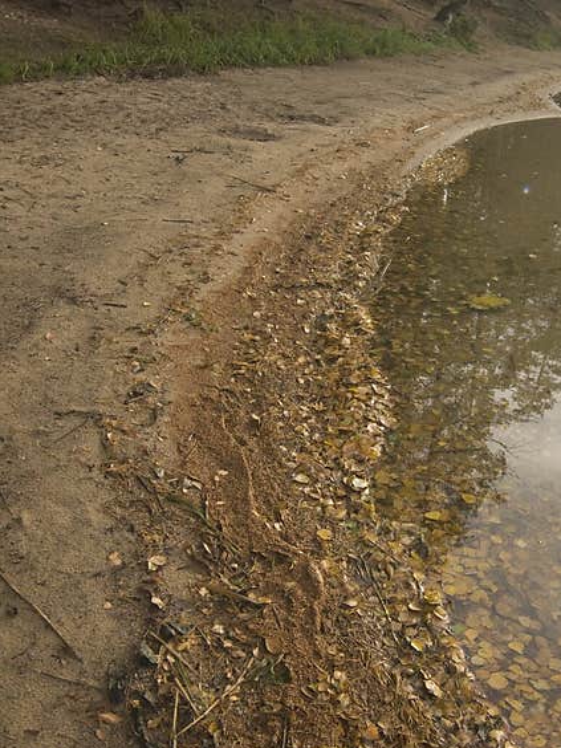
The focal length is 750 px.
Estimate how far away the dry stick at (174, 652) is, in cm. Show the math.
Opposite edges: (151, 631), (193, 675)
Real size ≈ 36.7 cm
Apparent size = √((193 - 151)² + (675 - 631)²) = 61 px
Distance from the camera = focal length · real size / apparent size = 750 · 36.7 / 61 = 451.2 cm
